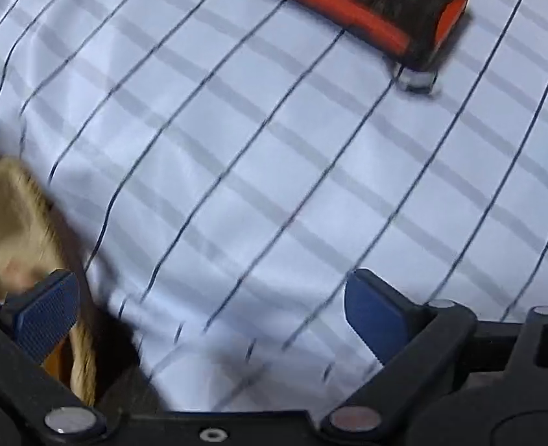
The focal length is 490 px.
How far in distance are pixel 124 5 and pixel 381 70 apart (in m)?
0.157

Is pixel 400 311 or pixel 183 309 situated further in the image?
pixel 183 309

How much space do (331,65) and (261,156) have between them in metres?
0.064

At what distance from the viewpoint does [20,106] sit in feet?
0.827

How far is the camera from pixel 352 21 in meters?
0.245

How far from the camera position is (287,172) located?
0.791 feet

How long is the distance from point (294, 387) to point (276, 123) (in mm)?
130

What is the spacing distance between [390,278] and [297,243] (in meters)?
0.048

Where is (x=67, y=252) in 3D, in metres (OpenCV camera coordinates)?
(-0.114, 0.018, 0.252)

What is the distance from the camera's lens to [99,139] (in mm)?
245

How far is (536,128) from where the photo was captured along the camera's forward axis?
0.794ft

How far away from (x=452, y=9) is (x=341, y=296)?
165 mm

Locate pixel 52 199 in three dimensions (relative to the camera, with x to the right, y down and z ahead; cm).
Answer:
(-13.2, -1.2, 26.8)

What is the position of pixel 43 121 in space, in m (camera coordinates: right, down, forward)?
(-0.131, -0.056, 0.249)

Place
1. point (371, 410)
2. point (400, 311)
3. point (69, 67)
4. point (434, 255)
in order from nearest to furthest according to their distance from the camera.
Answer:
point (371, 410) → point (400, 311) → point (434, 255) → point (69, 67)

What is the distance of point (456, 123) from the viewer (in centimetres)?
24.3

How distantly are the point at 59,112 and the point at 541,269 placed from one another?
0.276 metres

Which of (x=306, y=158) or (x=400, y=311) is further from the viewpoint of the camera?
(x=306, y=158)

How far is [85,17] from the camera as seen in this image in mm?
260

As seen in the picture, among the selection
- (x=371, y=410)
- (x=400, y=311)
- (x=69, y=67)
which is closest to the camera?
(x=371, y=410)

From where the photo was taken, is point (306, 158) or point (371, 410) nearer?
point (371, 410)

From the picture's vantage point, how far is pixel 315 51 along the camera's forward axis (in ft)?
0.835

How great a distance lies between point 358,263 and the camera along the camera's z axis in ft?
0.760
